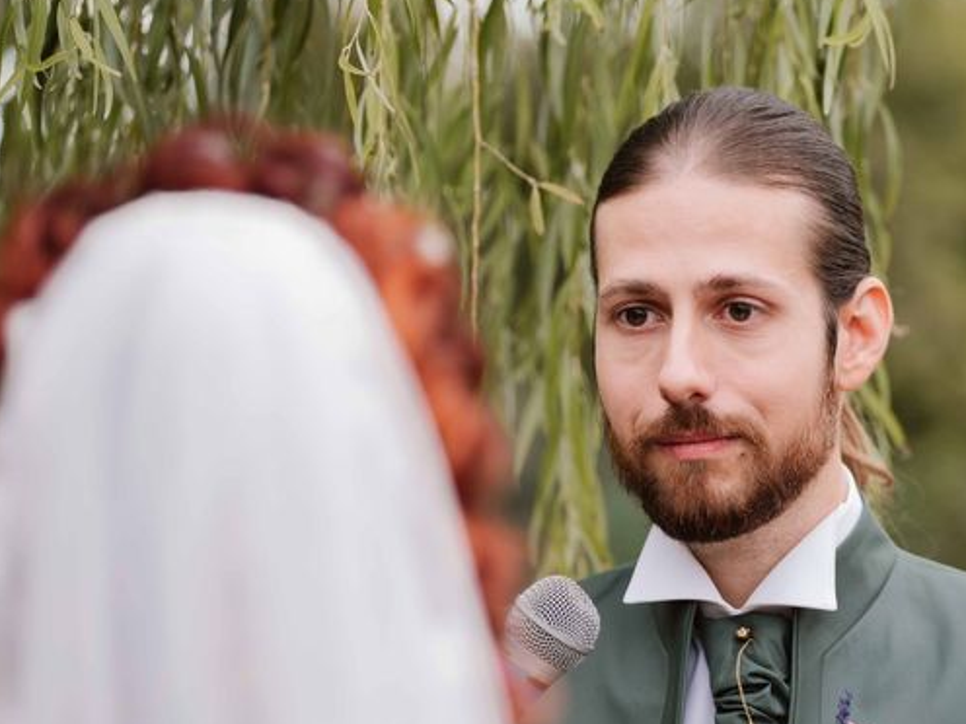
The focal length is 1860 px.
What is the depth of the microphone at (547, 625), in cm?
237.9
